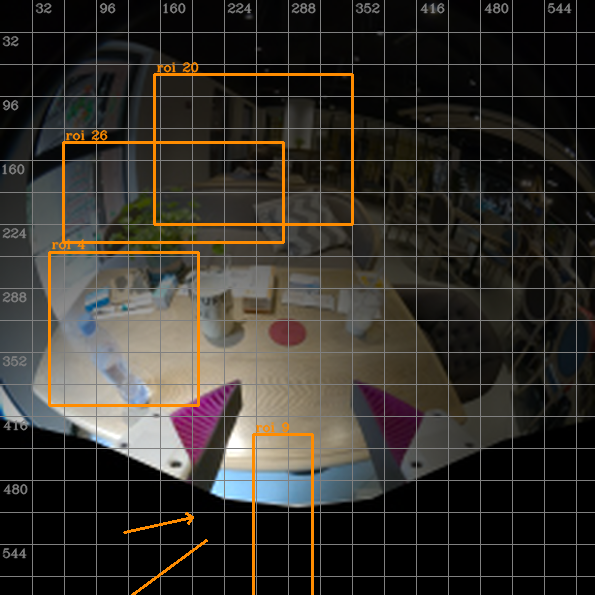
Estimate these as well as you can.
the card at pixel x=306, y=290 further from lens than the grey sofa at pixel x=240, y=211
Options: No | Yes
No

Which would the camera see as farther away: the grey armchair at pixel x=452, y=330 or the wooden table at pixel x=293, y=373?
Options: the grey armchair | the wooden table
the grey armchair

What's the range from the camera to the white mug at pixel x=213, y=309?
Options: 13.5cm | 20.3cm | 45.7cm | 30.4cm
45.7cm

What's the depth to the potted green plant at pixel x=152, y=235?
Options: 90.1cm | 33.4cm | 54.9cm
54.9cm

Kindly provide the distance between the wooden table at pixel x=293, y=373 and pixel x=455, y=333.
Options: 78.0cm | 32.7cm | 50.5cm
78.0cm

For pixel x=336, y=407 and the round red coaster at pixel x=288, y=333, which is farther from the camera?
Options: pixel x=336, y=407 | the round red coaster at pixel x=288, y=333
the round red coaster at pixel x=288, y=333

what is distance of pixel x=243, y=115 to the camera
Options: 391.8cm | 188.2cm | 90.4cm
391.8cm

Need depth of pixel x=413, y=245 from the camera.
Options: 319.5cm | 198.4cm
319.5cm

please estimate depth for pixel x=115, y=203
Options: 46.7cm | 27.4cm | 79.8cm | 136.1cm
136.1cm

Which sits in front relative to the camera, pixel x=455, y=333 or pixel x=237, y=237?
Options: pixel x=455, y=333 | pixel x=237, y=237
pixel x=455, y=333

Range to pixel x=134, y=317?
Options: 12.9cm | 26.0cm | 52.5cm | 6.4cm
52.5cm

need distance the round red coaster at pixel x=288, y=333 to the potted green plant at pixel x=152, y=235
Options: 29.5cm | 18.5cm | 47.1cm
47.1cm

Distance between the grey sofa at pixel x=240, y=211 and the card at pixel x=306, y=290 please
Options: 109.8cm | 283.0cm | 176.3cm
109.8cm

